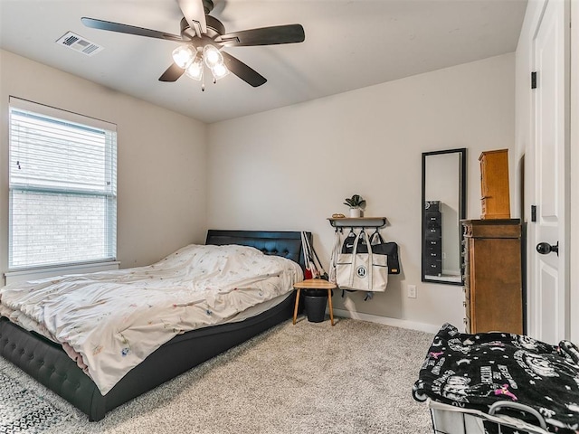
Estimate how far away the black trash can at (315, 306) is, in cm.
312.8
